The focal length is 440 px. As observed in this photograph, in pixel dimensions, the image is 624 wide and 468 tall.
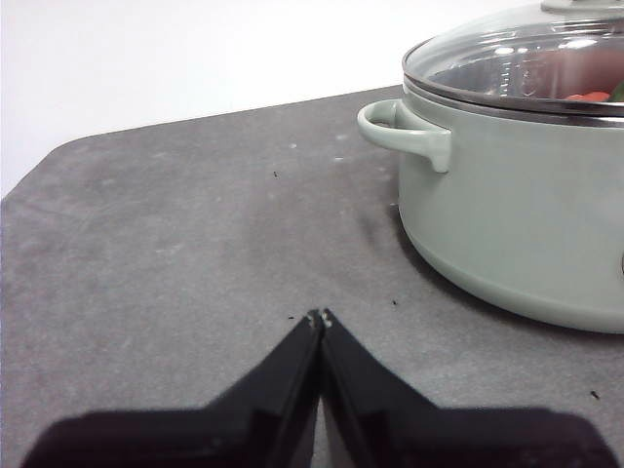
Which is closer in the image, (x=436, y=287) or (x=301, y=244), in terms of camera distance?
(x=436, y=287)

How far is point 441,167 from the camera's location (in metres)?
0.248

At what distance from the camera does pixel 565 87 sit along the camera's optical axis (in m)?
0.352

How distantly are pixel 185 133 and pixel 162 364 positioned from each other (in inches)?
19.22

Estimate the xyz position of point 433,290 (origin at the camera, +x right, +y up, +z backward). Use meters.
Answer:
(0.081, -0.039, -0.314)

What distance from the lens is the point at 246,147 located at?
0.607 metres

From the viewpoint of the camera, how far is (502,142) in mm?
216

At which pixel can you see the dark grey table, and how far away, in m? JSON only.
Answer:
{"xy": [176, 253], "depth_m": 0.398}

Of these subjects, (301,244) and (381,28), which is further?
(381,28)

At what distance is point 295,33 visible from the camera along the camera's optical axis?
2.370ft

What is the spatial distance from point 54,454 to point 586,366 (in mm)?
268

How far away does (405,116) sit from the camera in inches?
10.85

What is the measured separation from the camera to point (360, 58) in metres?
0.759

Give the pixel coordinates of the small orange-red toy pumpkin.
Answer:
(587, 97)

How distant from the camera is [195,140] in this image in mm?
659

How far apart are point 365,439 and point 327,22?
753 millimetres

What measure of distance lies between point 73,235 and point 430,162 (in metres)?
0.374

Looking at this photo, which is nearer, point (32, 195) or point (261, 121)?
point (32, 195)

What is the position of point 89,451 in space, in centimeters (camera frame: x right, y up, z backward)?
(-2.7, -2.5, -5.2)
